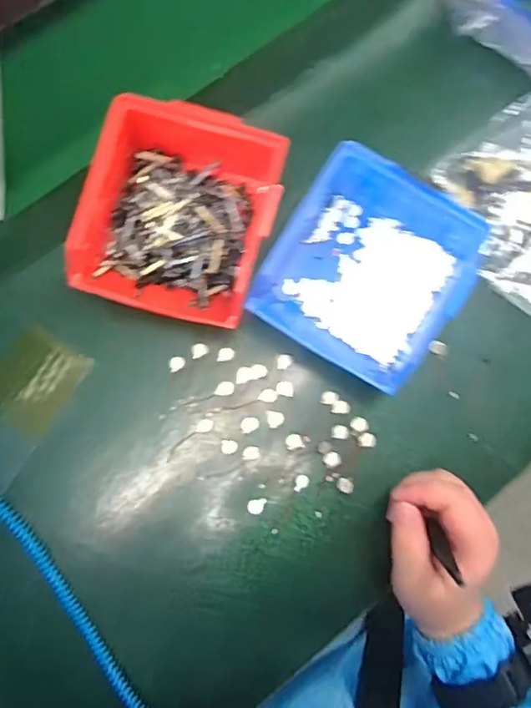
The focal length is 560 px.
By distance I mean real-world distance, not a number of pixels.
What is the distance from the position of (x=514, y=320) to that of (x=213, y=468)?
0.837ft

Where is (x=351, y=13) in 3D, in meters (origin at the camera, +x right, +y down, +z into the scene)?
(0.073, -0.286, 0.470)

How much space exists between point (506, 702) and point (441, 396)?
20.5 centimetres

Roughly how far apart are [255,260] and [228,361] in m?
0.09

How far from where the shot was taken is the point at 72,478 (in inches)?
15.97

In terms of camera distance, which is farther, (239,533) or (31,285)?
(31,285)

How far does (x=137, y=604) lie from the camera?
387 mm

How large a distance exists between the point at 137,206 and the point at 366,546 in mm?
306

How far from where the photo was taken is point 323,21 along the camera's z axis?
18.41 inches

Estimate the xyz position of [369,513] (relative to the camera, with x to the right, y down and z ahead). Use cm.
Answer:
(7.6, 11.6, 40.6)

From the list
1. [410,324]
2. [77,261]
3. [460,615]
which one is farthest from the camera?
[410,324]

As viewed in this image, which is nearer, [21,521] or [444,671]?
[444,671]

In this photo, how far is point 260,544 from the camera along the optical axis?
1.298 feet

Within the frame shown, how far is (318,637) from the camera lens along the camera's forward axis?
393 millimetres

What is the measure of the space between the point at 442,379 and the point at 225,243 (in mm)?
198

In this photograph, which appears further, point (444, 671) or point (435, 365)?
point (435, 365)

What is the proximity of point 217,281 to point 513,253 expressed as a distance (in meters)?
0.23

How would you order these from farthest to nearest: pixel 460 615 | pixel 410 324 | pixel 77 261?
pixel 410 324
pixel 77 261
pixel 460 615

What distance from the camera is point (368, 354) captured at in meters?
0.42

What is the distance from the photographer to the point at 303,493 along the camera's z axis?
0.40 metres

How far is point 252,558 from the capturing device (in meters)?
0.40

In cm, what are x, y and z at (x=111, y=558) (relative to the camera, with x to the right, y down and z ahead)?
(-10.8, 14.3, 39.2)

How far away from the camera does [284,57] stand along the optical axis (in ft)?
1.51
